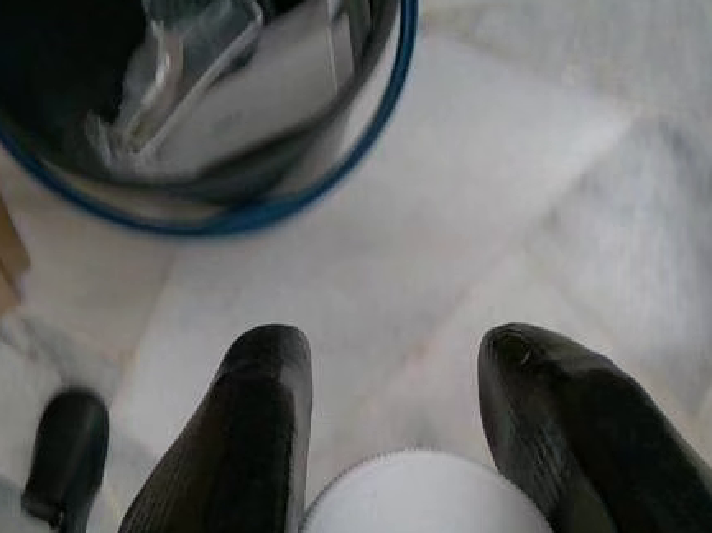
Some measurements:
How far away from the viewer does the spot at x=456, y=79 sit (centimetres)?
roughly 71.4 cm
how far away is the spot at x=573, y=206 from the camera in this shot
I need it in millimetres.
roughly 705 mm
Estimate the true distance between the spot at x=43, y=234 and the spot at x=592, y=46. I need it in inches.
roughly 23.9 in
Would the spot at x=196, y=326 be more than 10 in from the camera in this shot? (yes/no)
yes
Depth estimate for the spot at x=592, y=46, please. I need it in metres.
roughly 0.730 m
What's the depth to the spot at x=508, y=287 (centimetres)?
roughly 68.8 cm
